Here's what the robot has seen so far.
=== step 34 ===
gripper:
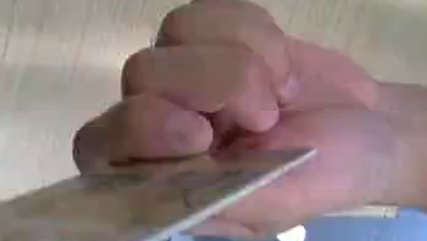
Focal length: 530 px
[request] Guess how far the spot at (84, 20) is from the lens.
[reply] approximately 253 millimetres
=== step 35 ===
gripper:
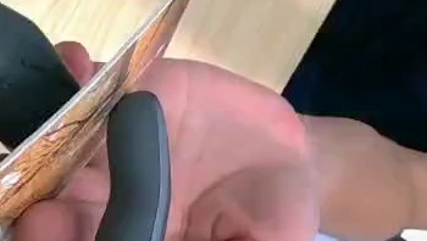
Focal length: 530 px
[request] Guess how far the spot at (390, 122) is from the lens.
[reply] approximately 677 millimetres
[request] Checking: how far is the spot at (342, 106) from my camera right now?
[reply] approximately 732 millimetres
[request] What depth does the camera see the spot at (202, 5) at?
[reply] approximately 433 millimetres
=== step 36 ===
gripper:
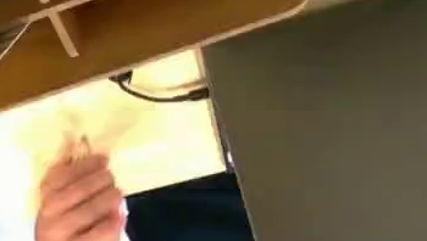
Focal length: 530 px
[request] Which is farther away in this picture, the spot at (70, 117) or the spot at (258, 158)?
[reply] the spot at (70, 117)
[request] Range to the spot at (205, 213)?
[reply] approximately 864 millimetres
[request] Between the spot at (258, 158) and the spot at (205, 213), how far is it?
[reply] approximately 579 millimetres
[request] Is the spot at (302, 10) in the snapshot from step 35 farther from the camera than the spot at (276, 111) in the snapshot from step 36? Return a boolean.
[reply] true
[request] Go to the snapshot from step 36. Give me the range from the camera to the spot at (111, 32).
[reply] approximately 224 millimetres
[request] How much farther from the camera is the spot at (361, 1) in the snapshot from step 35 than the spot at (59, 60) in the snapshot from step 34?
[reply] 506 millimetres
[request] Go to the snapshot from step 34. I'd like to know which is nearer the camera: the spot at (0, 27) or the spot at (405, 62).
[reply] the spot at (0, 27)
